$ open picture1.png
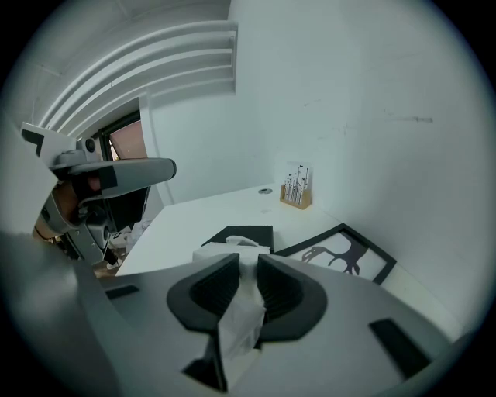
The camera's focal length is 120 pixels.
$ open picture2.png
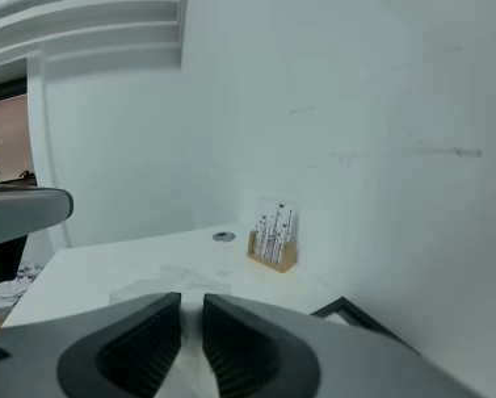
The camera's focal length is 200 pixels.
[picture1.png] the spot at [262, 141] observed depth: 65.8 cm.
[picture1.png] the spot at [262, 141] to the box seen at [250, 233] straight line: 59.1 cm.
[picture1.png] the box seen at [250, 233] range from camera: 23.8 cm.
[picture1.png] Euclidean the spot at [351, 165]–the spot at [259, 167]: 63.2 cm.
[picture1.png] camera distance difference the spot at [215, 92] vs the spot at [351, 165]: 71.4 cm.
